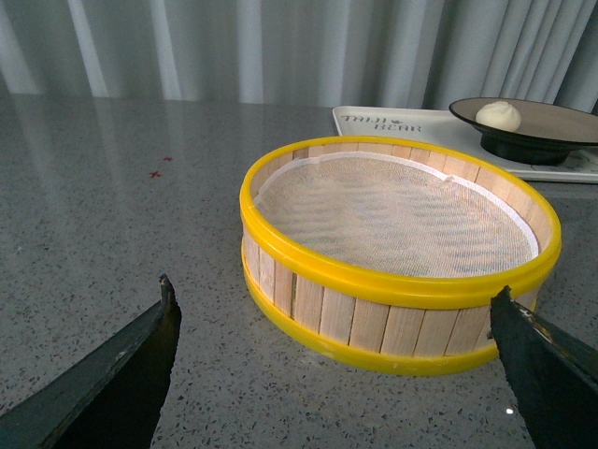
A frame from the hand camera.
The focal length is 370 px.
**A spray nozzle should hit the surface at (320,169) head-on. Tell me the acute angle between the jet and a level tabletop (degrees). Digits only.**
28

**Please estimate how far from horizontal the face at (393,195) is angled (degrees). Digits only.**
3

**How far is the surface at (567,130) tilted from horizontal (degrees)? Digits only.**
26

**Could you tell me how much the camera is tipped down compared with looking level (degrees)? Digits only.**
31

